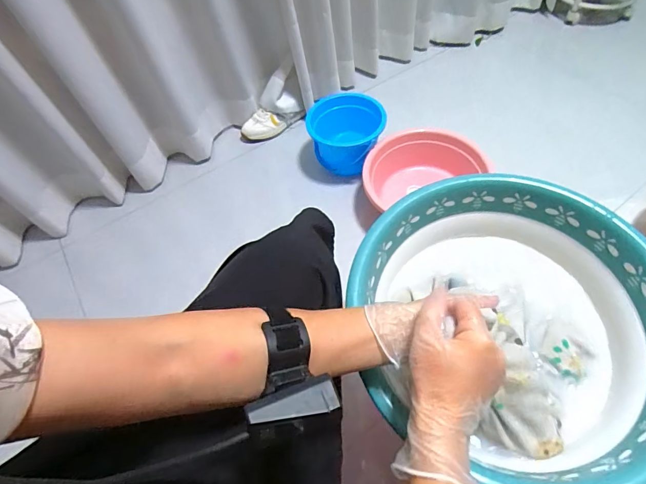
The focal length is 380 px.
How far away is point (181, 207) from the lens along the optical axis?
44.36 inches

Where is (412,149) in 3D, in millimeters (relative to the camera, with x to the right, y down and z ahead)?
(246, -252, 997)

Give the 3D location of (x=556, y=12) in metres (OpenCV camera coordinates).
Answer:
(0.993, -0.981, 1.475)

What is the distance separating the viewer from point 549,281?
533mm

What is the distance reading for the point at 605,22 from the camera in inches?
54.04

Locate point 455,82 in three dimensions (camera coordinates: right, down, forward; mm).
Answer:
(501, -606, 1360)

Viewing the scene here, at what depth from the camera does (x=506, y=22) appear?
1411 millimetres

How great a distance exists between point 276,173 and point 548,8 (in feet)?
4.548

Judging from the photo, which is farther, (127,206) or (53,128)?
(127,206)

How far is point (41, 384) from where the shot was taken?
0.742ft

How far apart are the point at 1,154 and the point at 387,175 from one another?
2.966ft

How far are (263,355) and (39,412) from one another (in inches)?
5.42

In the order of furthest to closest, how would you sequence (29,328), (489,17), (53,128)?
(489,17)
(53,128)
(29,328)

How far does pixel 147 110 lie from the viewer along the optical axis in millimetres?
1043

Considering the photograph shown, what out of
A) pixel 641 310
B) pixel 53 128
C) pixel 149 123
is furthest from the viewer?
pixel 149 123

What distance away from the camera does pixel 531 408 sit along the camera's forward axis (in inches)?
15.99

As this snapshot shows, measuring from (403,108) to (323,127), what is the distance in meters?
0.452

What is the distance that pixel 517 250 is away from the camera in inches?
21.76

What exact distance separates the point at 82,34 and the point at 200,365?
87.2cm

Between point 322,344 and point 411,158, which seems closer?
point 322,344

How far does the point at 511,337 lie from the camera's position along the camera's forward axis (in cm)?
44.4

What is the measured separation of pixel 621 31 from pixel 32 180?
204.0 centimetres

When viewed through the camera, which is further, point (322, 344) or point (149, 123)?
point (149, 123)
